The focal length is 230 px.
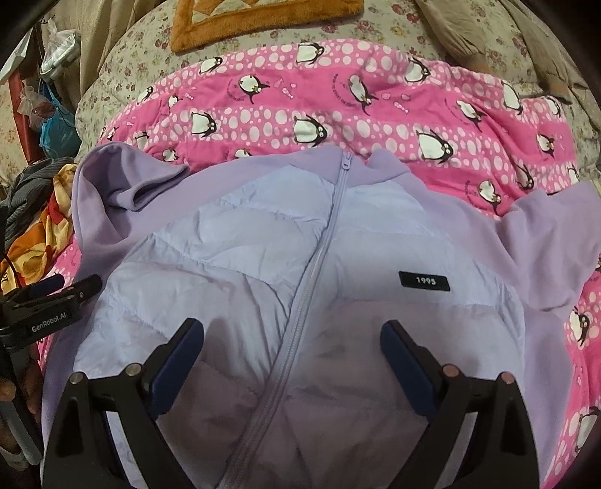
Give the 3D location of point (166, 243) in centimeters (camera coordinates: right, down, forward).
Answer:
(-11.7, -1.2, 19.5)

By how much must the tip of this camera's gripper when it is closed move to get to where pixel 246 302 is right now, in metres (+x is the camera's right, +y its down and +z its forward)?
(-0.028, -0.008, 0.010)

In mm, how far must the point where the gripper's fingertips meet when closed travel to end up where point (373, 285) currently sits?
62

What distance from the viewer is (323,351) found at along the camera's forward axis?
118 millimetres

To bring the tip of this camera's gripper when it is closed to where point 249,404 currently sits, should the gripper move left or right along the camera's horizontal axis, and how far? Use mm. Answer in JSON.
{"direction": "left", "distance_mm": 22}

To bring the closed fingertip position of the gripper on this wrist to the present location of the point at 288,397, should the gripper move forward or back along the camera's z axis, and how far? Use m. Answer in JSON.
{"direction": "back", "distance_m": 0.028}

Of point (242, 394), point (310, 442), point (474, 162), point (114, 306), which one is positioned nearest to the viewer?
point (310, 442)

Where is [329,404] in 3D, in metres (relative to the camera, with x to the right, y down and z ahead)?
(0.019, 0.072, 0.094)

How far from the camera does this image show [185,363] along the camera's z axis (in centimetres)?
8.6

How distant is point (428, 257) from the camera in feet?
0.545

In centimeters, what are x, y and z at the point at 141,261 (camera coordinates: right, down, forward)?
(-13.3, 0.4, 17.4)

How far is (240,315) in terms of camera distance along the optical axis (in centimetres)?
13.2

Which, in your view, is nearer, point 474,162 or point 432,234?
point 432,234

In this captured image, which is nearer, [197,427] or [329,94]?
[197,427]

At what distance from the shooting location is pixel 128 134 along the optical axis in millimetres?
349

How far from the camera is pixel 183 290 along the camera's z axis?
0.145 metres

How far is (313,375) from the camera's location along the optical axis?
10.8cm

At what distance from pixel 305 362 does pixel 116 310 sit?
14.4 centimetres

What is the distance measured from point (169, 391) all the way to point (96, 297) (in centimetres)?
15.8

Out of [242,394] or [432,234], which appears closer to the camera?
[242,394]

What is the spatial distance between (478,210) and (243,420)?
1.081 ft

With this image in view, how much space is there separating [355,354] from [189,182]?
0.282 metres

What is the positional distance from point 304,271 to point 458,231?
0.537 ft

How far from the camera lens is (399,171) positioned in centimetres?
23.4

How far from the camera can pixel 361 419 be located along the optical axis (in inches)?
3.37

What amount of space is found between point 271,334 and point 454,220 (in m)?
0.211

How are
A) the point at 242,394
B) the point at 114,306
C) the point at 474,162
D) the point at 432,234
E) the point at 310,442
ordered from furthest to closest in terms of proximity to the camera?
the point at 474,162, the point at 432,234, the point at 114,306, the point at 242,394, the point at 310,442
